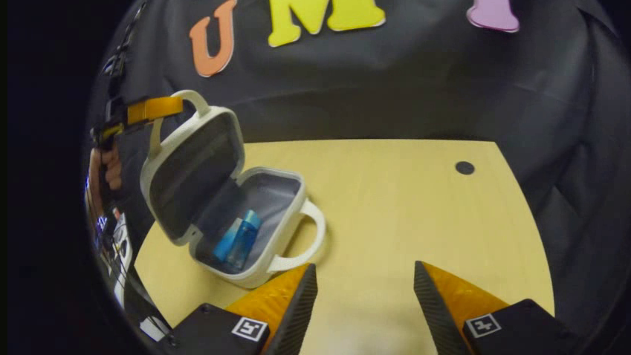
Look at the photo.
**Question:** Compare the depth of the spot at pixel [510, 152] and the spot at pixel [524, 69]; which is closer to the camera?
Options: the spot at pixel [524, 69] | the spot at pixel [510, 152]
**Answer:** the spot at pixel [524, 69]

**Question:** Based on this photo, what's the distance between the spot at pixel [524, 69] and the spot at pixel [372, 73]?
Options: 0.900m | 1.763m | 3.452m | 0.460m
**Answer:** 0.460m

**Question:** Which is nearer in depth, the spot at pixel [271, 99] or the spot at pixel [370, 172]?
Options: the spot at pixel [370, 172] | the spot at pixel [271, 99]
**Answer:** the spot at pixel [370, 172]

**Question:** Identify whichever of the spot at pixel [486, 342] and the spot at pixel [372, 73] lies farther from the camera.
Options: the spot at pixel [486, 342] | the spot at pixel [372, 73]
**Answer:** the spot at pixel [372, 73]

**Question:** Camera distance of the spot at pixel [248, 226]?
Options: 0.161m | 0.332m | 0.231m | 0.477m
**Answer:** 0.477m

